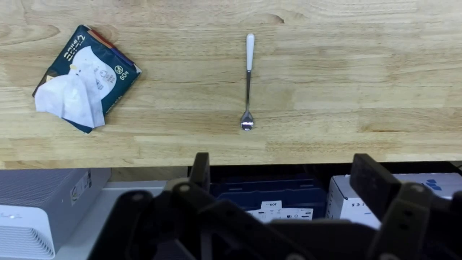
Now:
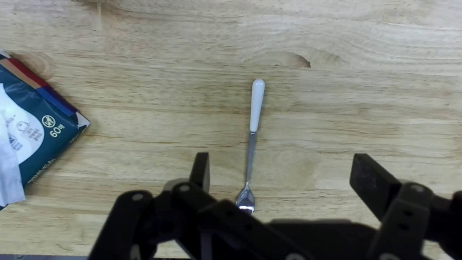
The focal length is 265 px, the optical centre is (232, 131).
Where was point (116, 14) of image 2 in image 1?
out of view
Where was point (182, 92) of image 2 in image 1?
[200, 46]
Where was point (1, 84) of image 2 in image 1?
[89, 46]
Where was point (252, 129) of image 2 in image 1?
[248, 69]
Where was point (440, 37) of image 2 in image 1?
out of view
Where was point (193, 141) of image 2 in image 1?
[209, 79]
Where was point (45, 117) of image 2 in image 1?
[117, 66]
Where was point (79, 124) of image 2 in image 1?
[137, 71]
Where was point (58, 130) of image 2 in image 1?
[125, 75]
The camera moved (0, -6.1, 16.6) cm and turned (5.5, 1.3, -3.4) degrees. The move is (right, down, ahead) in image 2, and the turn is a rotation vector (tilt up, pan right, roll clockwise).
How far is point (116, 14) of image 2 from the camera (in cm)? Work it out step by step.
In image 1: out of view, so can't triangulate
Estimated depth ≈ 27.0 cm
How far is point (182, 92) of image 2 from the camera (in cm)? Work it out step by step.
In image 1: (200, 46)
Lens distortion: small
With the camera's turn undone = (200, 46) rotated by (-5.5, -1.3, 3.4) degrees = (199, 71)
Disparity in y = 71 - 92 = -21 px
Pixels from centre = 71 - 131 = -60 px
Depth = (focal length · move down - pixels from centre · move ahead) / disparity = (265 · (-6.1) - (-60) · 16.6) / (-21) = (-1616.5 - (-996)) / (-21) = -620.5 / (-21) = 29.5 cm
